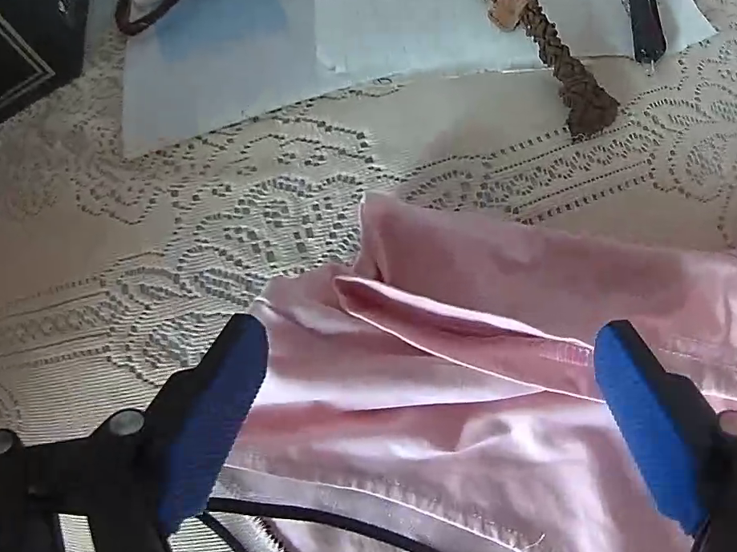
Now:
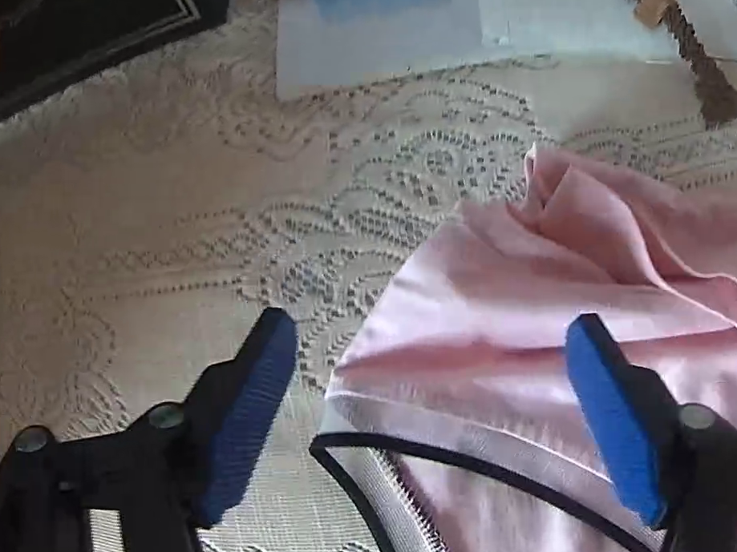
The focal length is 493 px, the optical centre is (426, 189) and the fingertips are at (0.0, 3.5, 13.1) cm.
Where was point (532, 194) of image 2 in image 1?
[364, 244]
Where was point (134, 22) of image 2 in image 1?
out of view
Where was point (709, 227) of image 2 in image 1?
[559, 275]
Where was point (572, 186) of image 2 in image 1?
[401, 237]
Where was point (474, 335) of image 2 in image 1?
[309, 402]
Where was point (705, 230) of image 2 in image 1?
[555, 278]
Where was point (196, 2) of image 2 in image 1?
[48, 60]
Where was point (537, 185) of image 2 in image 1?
[369, 236]
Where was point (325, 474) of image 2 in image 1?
[206, 528]
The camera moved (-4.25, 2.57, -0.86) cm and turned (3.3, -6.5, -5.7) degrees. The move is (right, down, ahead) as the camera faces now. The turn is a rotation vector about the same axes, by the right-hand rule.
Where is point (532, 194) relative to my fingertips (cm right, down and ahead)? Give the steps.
In image 1: (364, 244)
Lens distortion: small
Corrected for the turn = (364, 244) rotated by (-3.3, 6.5, 5.7) degrees = (413, 269)
Disparity in x = 413 − 532 = -119 px
Pixels from centre = 413 − 426 = -13 px
Depth = (focal length × move right − pixels from centre × move ahead) ÷ disparity = (493 × (-4.25) − (-13) × (-0.86)) ÷ (-119) = (-2095.25 − 11.18) ÷ (-119) = -2106.43 ÷ (-119) = 17.7 cm
Right of the camera = (x − centre x) × depth ÷ focal length = (532 − 426) × 17.7 ÷ 493 = 3.8 cm
Down from the camera = (y − centre y) × depth ÷ focal length = (194 − 189) × 17.7 ÷ 493 = 0.2 cm
From the fingertips = (right, down, depth) − fingertips = (3.8, 0.2, 17.7) − (0.0, 3.5, 13.1) = (3.8, -3.3, 4.6) cm
Between the fingers? no
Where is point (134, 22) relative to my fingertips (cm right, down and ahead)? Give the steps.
In image 1: out of view, so can't triangulate
Depth ≈ 21.4 cm
Right of the camera ≈ -15.3 cm
Down from the camera ≈ -8.8 cm
From the fingertips = (right, down, depth) − fingertips = (-15.3, -8.8, 21.4) − (0.0, 3.5, 13.1) = (-15.3, -12.3, 8.3) cm
Between the fingers? no
